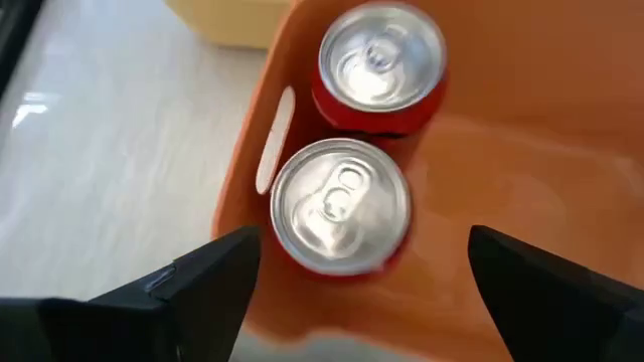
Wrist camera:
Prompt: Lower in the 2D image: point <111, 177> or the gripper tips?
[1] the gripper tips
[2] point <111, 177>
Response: 1

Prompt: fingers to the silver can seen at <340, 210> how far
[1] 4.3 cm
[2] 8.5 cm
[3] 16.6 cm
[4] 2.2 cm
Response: 4

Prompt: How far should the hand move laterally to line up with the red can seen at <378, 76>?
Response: right by 1.3 cm

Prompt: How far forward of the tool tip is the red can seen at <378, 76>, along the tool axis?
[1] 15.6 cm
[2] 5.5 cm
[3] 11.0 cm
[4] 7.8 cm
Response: 2

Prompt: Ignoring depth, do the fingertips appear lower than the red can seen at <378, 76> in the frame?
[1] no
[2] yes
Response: 2

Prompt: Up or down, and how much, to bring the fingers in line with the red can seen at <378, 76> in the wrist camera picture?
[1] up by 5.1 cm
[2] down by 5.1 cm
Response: 1

